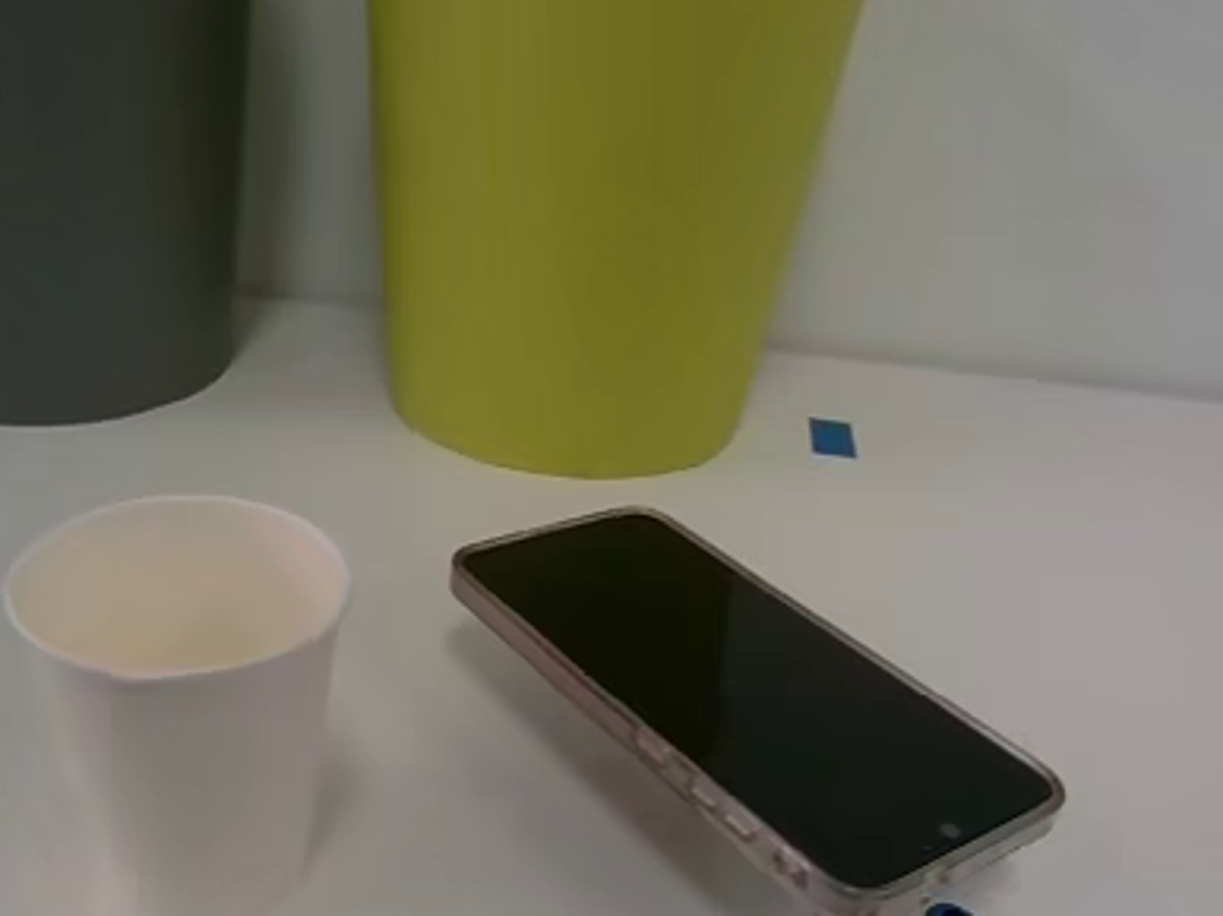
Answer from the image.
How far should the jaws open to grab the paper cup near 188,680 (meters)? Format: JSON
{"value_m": 0.060}

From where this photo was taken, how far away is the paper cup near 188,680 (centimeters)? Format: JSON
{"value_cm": 23.6}

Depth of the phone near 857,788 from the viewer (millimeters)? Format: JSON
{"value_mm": 288}

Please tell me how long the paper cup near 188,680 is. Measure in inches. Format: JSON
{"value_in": 3.8}

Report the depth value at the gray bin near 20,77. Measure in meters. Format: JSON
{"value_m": 0.433}

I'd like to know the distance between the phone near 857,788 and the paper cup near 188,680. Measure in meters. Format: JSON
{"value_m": 0.156}

